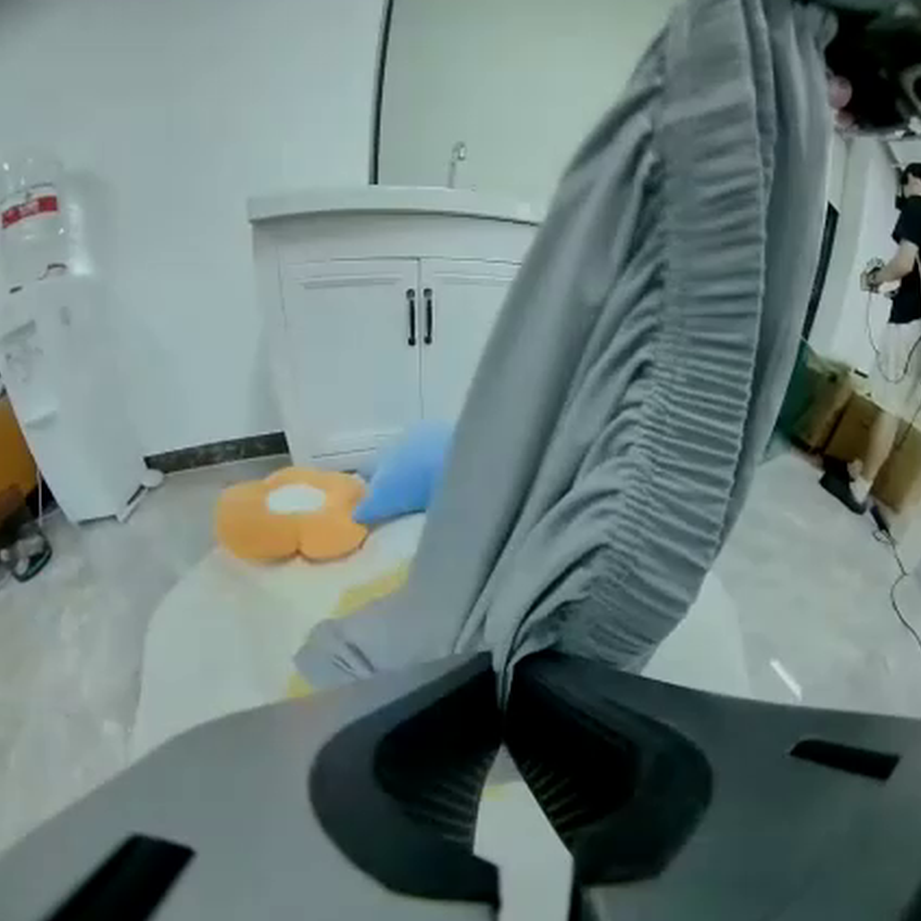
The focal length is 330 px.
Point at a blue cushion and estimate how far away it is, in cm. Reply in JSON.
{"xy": [400, 478], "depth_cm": 57.3}
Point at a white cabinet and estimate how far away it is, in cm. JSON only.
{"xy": [394, 335], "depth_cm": 67.1}
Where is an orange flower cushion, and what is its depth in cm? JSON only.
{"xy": [285, 518], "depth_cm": 47.8}
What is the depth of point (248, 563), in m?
0.46
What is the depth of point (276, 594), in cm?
43.6
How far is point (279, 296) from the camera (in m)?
0.53
